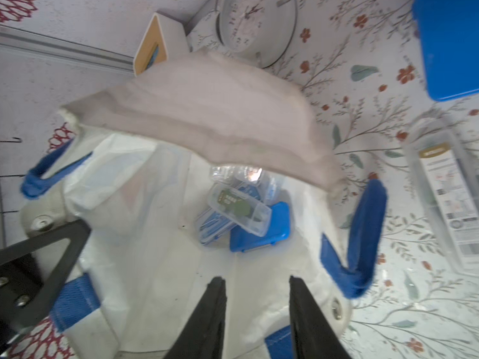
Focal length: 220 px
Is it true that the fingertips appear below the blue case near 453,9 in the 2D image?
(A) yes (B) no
(A)

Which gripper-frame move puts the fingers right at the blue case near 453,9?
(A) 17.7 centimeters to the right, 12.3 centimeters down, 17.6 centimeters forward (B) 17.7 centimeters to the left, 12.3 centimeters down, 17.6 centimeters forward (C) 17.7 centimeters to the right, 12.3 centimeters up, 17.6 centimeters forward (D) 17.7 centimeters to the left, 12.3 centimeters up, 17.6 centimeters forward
(C)

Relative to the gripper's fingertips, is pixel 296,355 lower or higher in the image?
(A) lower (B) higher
(A)

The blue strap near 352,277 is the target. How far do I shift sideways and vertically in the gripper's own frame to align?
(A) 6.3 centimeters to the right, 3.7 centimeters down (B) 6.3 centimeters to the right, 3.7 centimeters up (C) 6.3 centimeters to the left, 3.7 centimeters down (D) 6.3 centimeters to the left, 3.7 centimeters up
(A)

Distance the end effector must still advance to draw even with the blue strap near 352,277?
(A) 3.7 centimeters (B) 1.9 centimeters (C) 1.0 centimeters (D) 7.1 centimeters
(A)

